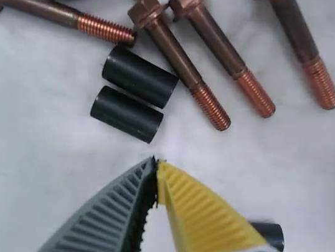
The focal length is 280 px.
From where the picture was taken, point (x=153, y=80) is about 0.14 meters away.
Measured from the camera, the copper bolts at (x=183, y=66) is 0.14 meters away.
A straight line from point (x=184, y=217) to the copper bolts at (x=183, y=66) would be 0.08 meters long.
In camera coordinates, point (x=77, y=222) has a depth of 0.09 meters.
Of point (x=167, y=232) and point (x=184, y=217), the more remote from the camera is point (x=167, y=232).
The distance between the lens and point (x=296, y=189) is 0.17 meters.
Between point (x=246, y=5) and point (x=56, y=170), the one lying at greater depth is point (x=56, y=170).
